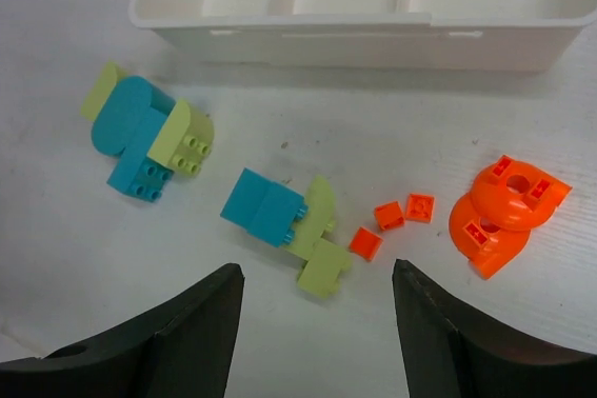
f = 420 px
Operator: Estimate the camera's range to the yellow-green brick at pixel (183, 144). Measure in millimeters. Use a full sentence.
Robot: The range from the camera to the yellow-green brick at pixel (183, 144) is 288 mm.
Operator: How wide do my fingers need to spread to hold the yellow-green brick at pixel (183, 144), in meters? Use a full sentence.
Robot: The breadth of the yellow-green brick at pixel (183, 144) is about 0.037 m.
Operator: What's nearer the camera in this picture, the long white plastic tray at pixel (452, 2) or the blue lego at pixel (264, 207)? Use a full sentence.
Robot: Of the long white plastic tray at pixel (452, 2) and the blue lego at pixel (264, 207), nearest the camera position is the blue lego.
